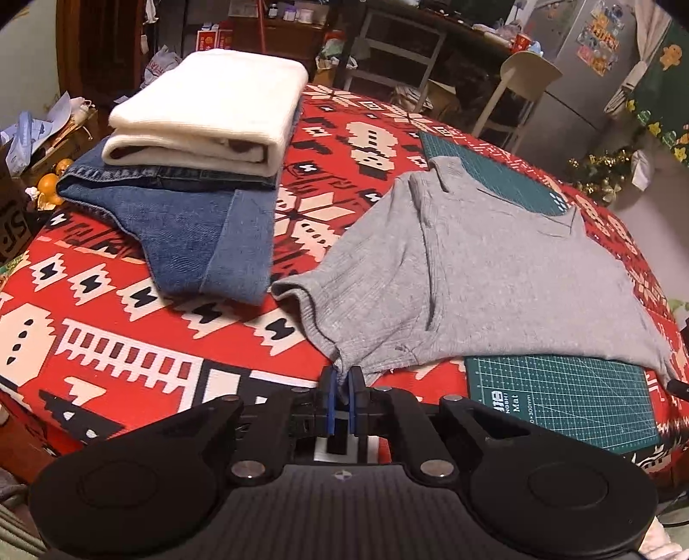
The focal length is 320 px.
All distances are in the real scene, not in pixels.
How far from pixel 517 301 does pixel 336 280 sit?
0.161m

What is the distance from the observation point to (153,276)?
6.29 inches

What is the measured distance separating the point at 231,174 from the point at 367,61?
1.819 meters

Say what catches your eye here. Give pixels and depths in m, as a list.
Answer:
- folded white garment (206,103): 0.189 m
- grey T-shirt (495,275): 0.255 m
- green cutting mat (572,400): 0.208 m
- tabletop (107,344): 0.145 m

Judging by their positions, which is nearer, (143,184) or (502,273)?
(143,184)

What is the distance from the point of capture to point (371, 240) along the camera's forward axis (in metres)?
0.242

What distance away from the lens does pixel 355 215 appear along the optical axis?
0.861 ft

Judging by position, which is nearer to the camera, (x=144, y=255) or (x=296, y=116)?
(x=144, y=255)

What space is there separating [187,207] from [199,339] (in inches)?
3.64

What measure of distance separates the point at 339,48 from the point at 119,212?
65.79 inches

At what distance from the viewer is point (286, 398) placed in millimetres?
98

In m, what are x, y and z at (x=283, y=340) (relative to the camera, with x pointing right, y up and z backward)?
(-0.034, -0.023, -0.181)

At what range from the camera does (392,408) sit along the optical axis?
92mm

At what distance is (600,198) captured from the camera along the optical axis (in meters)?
1.215

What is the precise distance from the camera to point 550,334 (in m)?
0.235

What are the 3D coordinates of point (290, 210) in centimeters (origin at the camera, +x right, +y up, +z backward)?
(-4.3, 7.2, -24.5)

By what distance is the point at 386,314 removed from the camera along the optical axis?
200mm

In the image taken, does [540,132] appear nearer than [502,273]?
No
